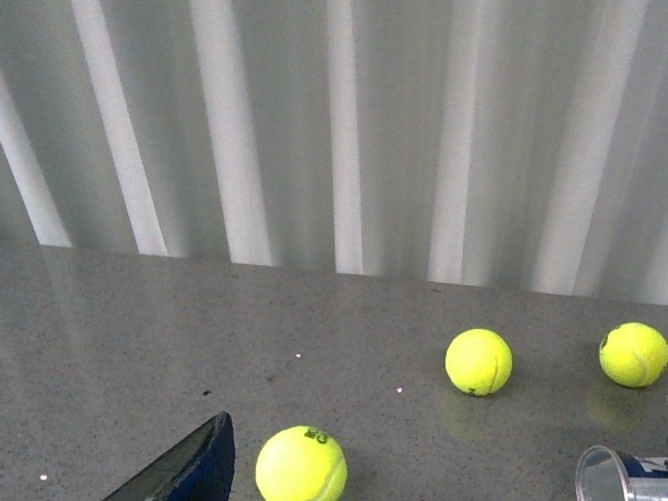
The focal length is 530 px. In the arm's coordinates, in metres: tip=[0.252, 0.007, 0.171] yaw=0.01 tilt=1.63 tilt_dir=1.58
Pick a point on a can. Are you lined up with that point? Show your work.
Can: pixel (626, 491)
Where the gripper would land if lowered straight down: below the image
Offset right in the image ≈ 0.157 m
Offset up in the image ≈ 0.198 m
Image right, in the arm's axes = (cos(yaw), sin(yaw)) = (cos(0.01), sin(0.01)) = (1.000, 0.010)
Image up, in the arm's axes = (-sin(yaw), cos(yaw)) = (-0.010, 1.000)
Move = offset right * image right + offset up * image up = 0.157 * (1.000, 0.010) + 0.198 * (-0.010, 1.000) = (0.155, 0.200) m
Target = tip + move = (0.252, 0.007) + (0.155, 0.200) = (0.407, 0.207) m
Length of the move = sqrt(0.155^2 + 0.200^2) = 0.253 m
Lined up (within 0.02 m)? 0.253 >= 0.02, so no
